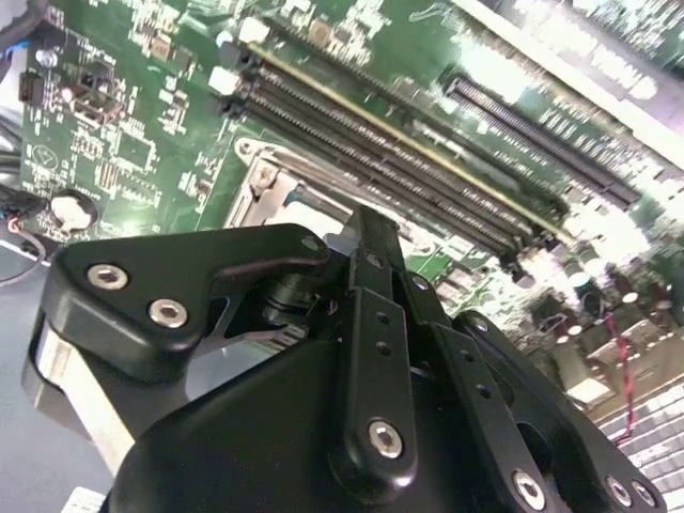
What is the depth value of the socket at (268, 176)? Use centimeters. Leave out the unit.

18.9

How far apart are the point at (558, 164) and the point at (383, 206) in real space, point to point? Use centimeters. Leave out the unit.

7.3

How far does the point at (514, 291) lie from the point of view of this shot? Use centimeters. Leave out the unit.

21.4

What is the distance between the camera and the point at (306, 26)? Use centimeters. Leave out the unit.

15.5

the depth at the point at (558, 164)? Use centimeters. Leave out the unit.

16.5

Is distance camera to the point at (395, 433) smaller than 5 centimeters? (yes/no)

no

